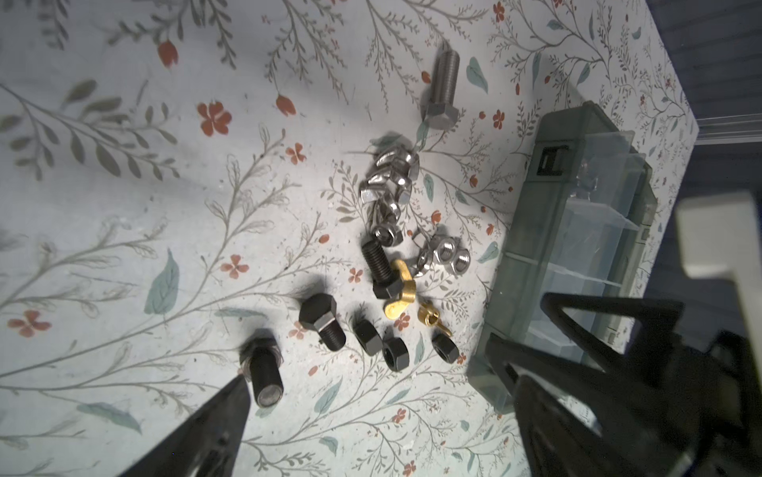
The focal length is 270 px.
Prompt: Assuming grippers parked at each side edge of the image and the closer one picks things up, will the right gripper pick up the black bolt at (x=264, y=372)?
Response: no

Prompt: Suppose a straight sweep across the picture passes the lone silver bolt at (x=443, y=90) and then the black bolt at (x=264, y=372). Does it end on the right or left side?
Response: left

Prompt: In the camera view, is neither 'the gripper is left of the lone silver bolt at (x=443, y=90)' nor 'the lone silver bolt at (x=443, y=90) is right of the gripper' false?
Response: yes

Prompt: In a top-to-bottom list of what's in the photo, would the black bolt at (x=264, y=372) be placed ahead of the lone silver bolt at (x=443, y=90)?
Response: no

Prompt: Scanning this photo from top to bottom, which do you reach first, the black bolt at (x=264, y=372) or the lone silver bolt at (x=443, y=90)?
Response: the lone silver bolt

